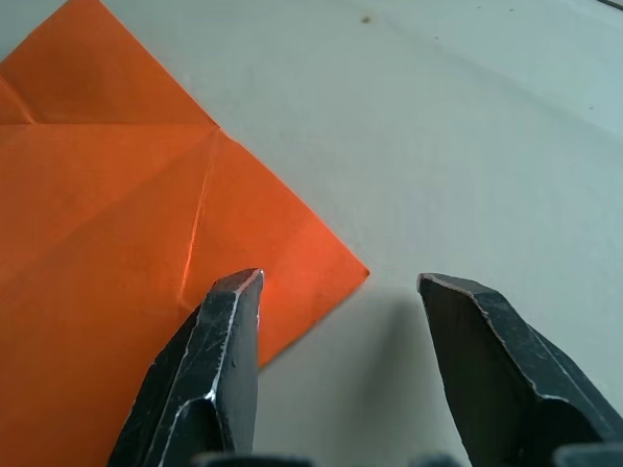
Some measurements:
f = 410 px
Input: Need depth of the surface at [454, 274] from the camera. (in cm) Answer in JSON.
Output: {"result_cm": 11.4}
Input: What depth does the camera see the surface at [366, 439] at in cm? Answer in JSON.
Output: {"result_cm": 9.4}
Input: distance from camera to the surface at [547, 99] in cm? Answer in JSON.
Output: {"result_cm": 13.8}
